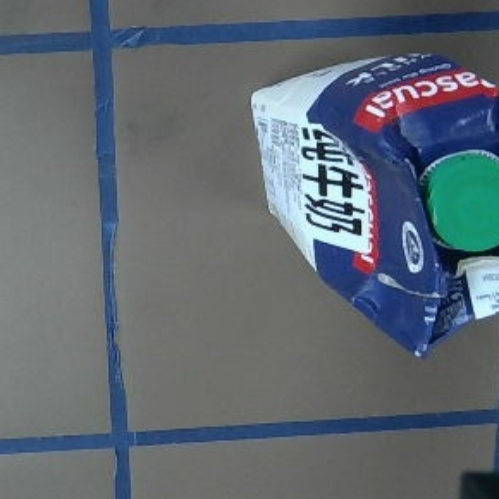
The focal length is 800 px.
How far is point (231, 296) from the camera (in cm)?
46.4
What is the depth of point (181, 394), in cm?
47.8
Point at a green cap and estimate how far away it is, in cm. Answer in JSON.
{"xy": [479, 203], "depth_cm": 25.7}
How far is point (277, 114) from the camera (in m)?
0.381
